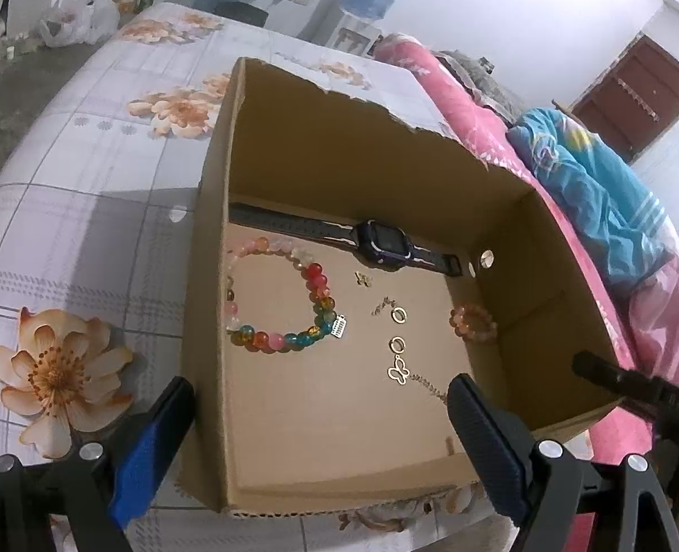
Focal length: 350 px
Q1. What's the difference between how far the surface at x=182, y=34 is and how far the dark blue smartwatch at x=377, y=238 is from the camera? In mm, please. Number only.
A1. 94

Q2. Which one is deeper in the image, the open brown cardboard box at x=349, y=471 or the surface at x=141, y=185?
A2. surface at x=141, y=185

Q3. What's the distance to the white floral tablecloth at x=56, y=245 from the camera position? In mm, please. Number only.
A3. 164

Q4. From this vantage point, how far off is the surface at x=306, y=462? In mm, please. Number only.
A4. 179

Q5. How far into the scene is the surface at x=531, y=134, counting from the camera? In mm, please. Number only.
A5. 702

